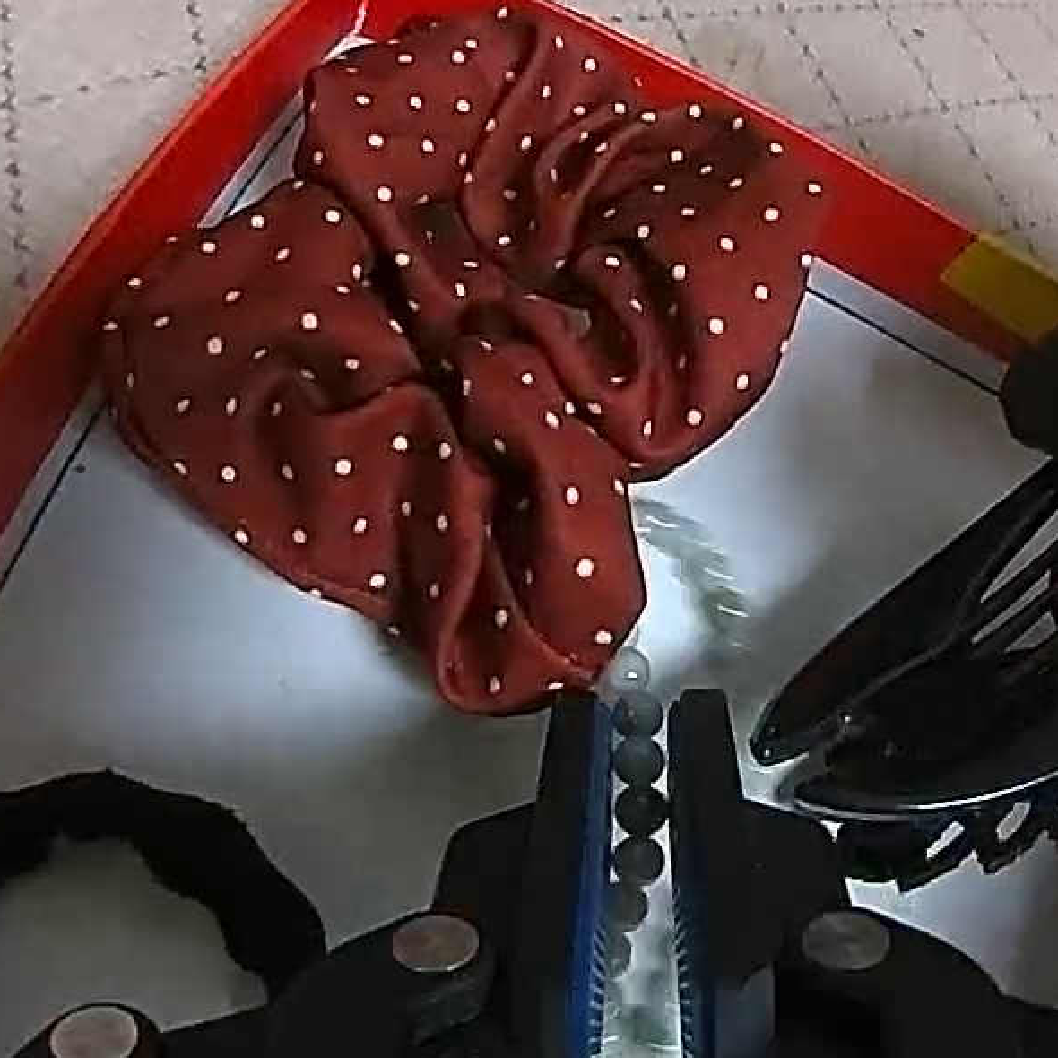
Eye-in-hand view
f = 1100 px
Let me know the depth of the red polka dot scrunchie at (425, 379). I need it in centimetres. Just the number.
12.3

